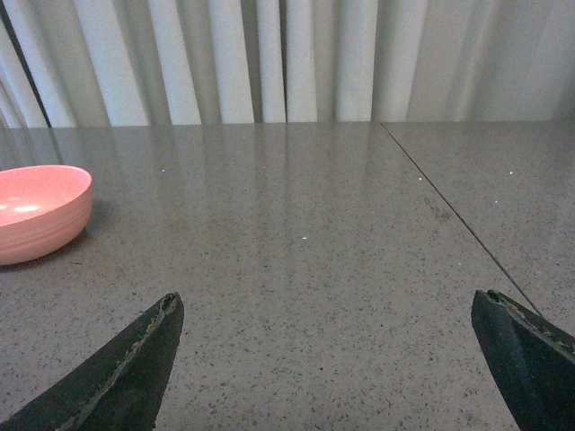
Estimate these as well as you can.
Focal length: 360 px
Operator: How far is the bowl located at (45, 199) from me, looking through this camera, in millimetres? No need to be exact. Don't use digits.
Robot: three hundred ninety-one millimetres
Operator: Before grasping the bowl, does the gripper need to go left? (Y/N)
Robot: Y
